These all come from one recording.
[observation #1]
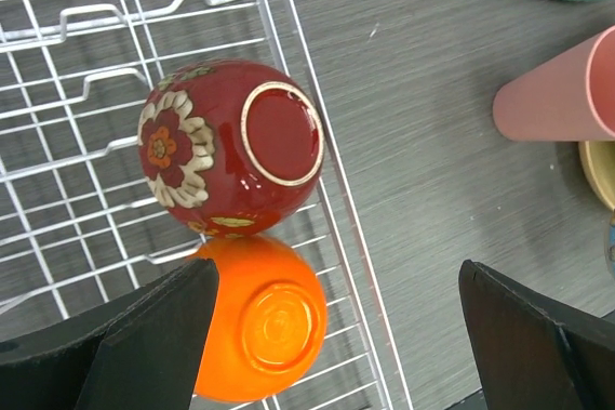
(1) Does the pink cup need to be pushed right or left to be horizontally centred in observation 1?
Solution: left
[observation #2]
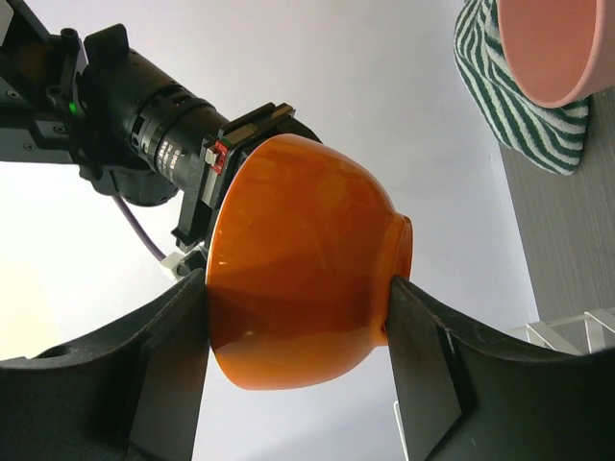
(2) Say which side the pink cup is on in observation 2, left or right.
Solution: right
